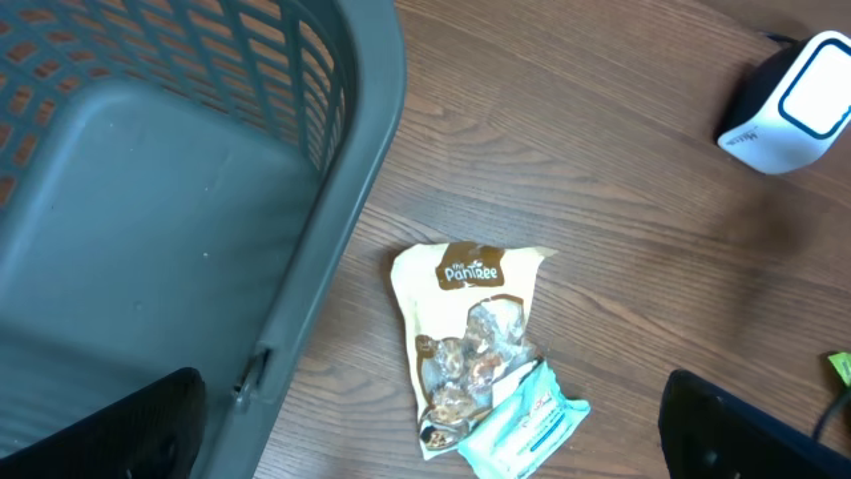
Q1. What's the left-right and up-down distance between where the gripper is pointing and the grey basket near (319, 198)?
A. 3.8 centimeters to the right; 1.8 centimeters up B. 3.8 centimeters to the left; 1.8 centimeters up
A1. B.

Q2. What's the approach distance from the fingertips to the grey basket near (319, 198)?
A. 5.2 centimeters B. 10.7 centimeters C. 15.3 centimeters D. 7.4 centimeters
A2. D.

